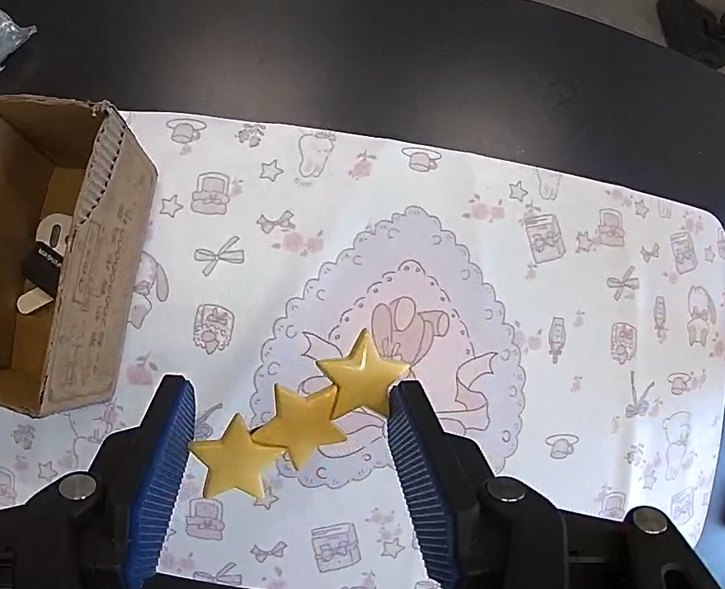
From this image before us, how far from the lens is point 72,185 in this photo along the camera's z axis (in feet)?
1.242

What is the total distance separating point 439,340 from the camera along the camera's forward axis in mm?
419

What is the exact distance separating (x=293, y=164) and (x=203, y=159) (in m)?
0.077

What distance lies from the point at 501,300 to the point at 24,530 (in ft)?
1.350

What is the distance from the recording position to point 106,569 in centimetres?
5.9

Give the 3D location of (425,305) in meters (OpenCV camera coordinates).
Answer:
(0.052, 0.009, 0.421)

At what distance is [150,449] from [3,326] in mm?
354

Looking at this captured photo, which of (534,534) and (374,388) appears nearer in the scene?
(534,534)

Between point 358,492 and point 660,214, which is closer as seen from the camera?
point 358,492

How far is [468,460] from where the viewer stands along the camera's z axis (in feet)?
0.299

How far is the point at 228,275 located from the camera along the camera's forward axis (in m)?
0.399

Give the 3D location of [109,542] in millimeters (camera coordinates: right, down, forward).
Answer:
(-37, 39, 64)

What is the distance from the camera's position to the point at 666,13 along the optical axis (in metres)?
1.403

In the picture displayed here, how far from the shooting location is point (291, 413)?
0.400 feet

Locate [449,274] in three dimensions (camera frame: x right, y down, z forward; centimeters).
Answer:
(7.4, -1.7, 42.7)

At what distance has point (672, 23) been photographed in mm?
1382

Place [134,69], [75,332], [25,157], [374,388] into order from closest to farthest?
1. [374,388]
2. [75,332]
3. [25,157]
4. [134,69]

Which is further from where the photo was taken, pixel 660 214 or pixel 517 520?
pixel 660 214

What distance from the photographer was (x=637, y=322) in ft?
1.485

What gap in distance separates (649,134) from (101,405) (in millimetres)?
610

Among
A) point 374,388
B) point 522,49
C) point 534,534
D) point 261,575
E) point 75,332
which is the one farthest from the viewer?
point 522,49

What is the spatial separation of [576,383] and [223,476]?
394mm

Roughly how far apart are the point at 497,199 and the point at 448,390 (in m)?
0.173
